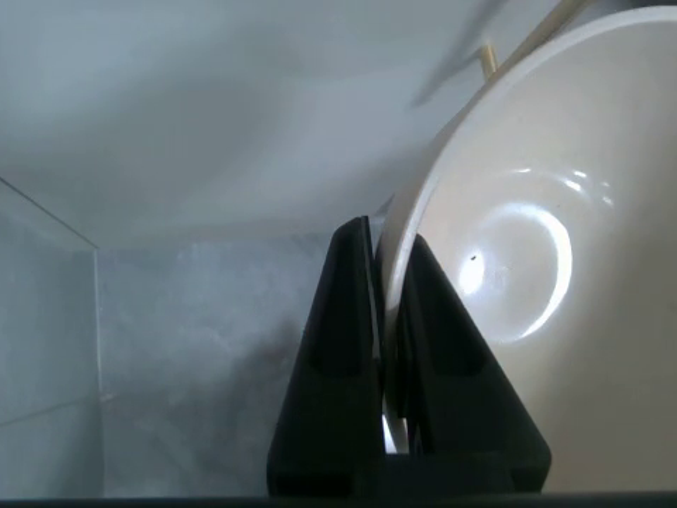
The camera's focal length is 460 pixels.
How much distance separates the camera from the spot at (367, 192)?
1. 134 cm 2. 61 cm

2

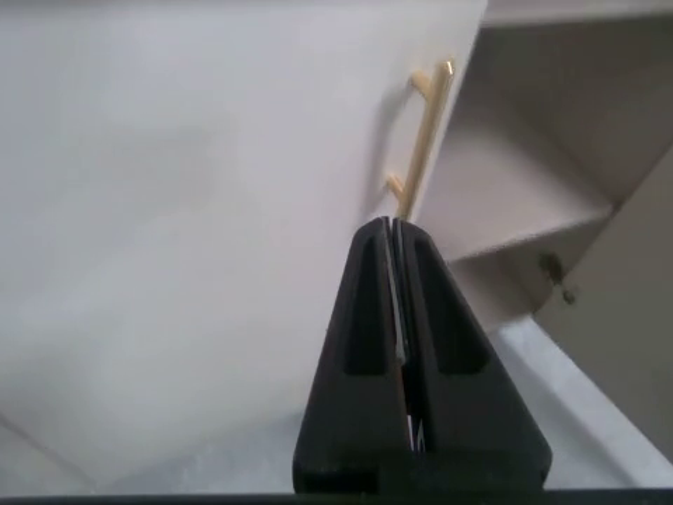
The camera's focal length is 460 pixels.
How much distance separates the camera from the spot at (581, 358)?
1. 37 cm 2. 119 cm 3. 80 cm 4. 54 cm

3

